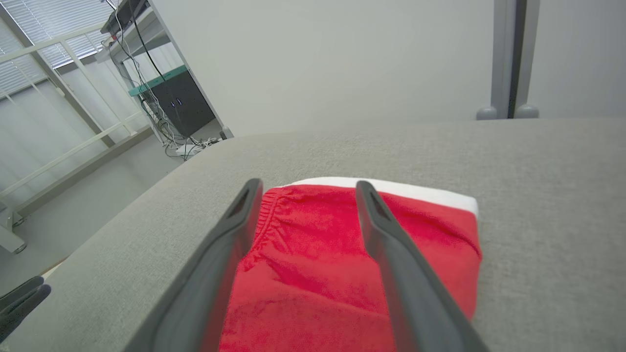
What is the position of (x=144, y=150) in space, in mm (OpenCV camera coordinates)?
(-1283, -173, 1803)

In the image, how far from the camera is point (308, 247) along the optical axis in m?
0.179

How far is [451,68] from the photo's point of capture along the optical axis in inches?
19.91

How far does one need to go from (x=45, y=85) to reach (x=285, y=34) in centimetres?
182.9

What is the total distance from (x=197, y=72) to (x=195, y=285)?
1.046m

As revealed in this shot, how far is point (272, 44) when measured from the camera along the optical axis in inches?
27.01

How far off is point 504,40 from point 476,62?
56 mm

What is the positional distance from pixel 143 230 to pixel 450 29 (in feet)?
2.116

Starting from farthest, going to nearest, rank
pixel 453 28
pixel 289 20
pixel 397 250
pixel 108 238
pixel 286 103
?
1. pixel 286 103
2. pixel 289 20
3. pixel 453 28
4. pixel 108 238
5. pixel 397 250

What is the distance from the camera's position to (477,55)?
18.48 inches

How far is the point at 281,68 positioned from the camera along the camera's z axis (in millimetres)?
722

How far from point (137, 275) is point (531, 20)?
70.7 cm

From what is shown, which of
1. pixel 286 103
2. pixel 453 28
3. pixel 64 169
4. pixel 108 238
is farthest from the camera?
pixel 64 169

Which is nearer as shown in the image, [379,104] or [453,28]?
[453,28]

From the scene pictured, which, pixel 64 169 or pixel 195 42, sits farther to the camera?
pixel 64 169

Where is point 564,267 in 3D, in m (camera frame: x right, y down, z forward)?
(0.154, 0.058, 0.138)

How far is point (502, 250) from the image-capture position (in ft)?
0.523

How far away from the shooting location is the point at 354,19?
21.22 inches

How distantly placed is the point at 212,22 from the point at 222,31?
0.040 meters

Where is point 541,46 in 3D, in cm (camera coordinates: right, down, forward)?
(41.2, -23.0, 41.1)

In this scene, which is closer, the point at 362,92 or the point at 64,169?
the point at 362,92

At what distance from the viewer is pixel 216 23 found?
2.403ft

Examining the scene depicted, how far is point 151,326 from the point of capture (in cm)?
5.1
